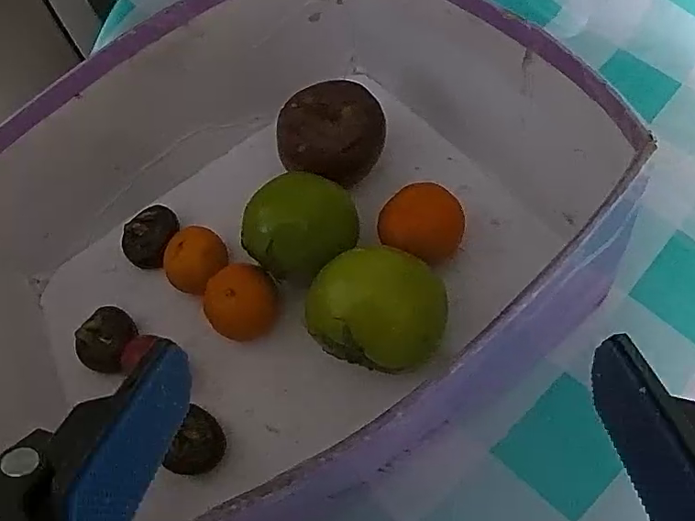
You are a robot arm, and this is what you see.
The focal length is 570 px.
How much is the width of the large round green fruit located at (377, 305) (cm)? 6.4 centimetres
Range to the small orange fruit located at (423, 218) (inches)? 11.2 inches
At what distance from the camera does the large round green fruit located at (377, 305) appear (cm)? 24.0 centimetres
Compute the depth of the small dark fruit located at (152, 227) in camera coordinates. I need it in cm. 32.5 centimetres
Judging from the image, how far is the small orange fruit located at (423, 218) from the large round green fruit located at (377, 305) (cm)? 6.1 centimetres
